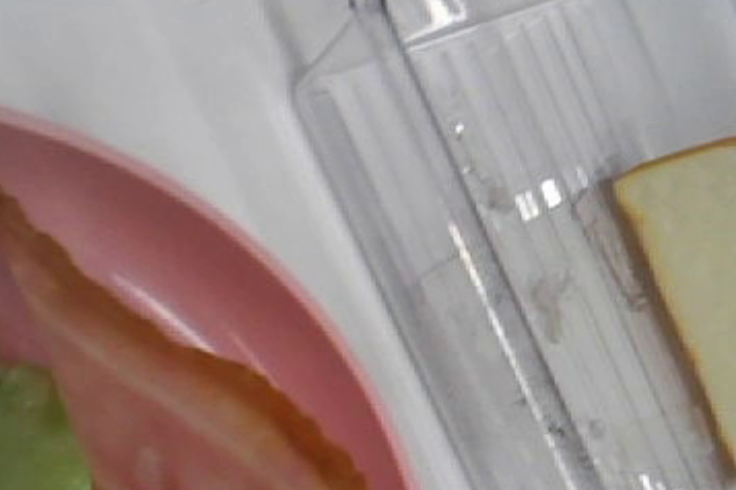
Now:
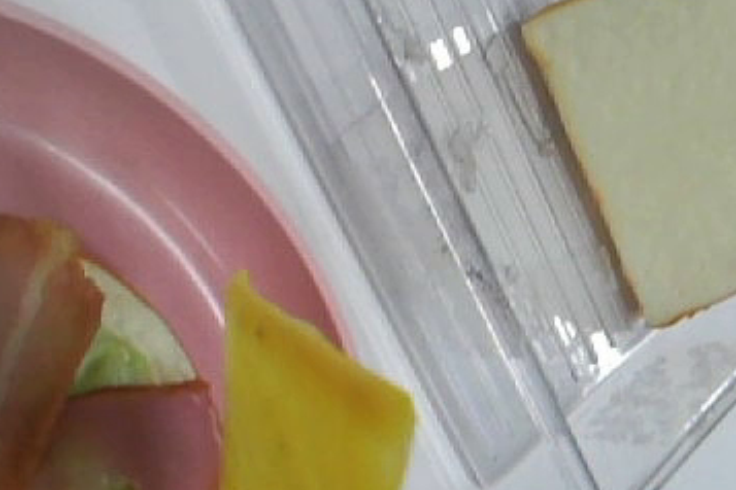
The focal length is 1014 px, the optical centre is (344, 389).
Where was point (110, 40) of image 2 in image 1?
[192, 177]
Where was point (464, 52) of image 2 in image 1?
[553, 204]
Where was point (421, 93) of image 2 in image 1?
[505, 242]
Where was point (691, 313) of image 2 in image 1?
out of view
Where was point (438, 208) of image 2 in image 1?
[517, 359]
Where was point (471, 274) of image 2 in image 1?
[551, 430]
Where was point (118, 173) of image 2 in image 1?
[185, 305]
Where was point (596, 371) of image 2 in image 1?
out of view
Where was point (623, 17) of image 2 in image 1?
[721, 175]
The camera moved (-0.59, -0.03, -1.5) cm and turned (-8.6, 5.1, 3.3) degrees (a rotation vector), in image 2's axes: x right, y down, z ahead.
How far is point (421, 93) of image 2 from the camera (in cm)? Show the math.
Same point in image 1: (505, 242)
Lens distortion: small
With the camera's turn undone = (505, 242) rotated by (8.6, -5.1, -3.3) degrees = (404, 77)
Shift in x = 404 − 421 = -17 px
Pixels from centre = 404 − 344 = 60 px
Depth = (focal length × move right − pixels from centre × move ahead) / shift = (1014 × (-0.59) − 60 × (-1.5)) / (-17) = (-598.26 − (-90)) / (-17) = -508.26 / (-17) = 29.9 cm
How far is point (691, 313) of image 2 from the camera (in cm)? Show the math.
Same point in image 1: out of view, so can't triangulate
Depth by eye ≈ 33.6 cm
